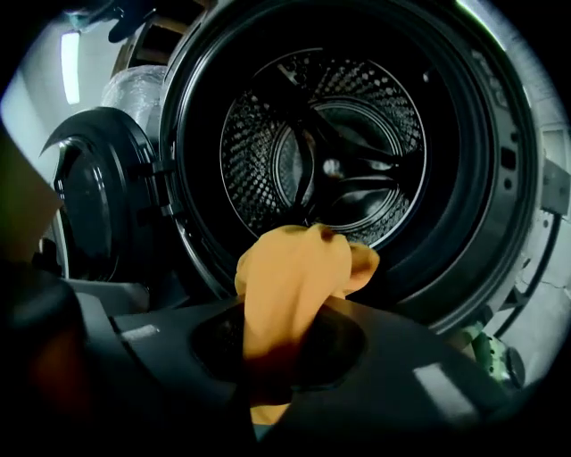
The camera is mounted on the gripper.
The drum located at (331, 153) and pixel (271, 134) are 24.7 cm apart.
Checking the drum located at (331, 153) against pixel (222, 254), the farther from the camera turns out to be the drum located at (331, 153).
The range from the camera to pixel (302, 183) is 53.5 cm.
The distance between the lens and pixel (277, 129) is 47.1 cm.
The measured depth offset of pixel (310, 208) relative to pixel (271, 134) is 11.4 cm.
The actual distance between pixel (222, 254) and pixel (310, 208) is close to 45.1 cm.
